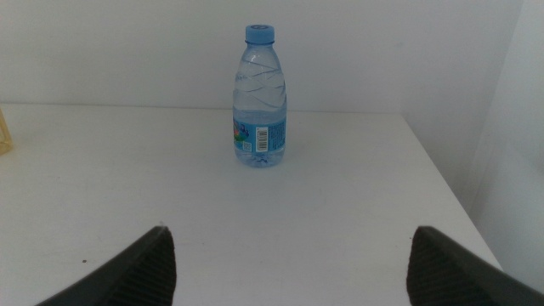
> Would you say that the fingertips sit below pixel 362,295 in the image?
no
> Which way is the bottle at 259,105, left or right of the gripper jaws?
left
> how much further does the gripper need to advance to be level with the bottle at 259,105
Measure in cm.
roughly 33.4cm
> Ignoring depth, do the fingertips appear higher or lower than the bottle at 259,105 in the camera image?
lower
